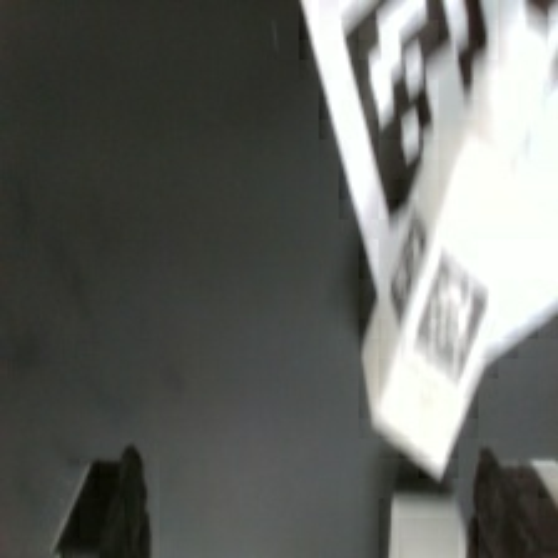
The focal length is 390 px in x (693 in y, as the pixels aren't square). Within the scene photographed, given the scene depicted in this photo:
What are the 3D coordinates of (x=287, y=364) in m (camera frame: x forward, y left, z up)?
(0.183, -0.002, -0.024)

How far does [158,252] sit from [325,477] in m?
0.100

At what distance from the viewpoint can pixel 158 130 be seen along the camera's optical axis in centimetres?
16.4

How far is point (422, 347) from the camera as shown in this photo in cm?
14.6

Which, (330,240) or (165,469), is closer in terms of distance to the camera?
(330,240)

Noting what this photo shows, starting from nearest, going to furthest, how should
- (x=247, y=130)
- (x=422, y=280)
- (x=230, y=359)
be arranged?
(x=422, y=280), (x=247, y=130), (x=230, y=359)

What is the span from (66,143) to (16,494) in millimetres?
113

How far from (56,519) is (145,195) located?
115mm

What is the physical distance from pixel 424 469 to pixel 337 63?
0.380 ft

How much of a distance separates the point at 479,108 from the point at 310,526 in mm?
133

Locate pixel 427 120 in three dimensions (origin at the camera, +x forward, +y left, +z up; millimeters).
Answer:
(158, -58, 35)

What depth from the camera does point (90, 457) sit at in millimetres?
198

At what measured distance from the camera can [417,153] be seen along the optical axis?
16.1 cm

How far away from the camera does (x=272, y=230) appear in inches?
6.70

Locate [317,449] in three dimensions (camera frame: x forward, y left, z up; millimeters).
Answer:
(191, -17, -48)

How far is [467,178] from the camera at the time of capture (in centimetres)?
13.4

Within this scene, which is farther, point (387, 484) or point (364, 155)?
point (387, 484)

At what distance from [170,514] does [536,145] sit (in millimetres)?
192

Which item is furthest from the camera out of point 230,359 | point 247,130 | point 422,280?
point 230,359

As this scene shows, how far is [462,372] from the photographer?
147 millimetres

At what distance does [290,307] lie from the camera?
177 mm

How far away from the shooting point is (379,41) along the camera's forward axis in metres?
0.153

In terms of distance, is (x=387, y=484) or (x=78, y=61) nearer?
(x=78, y=61)
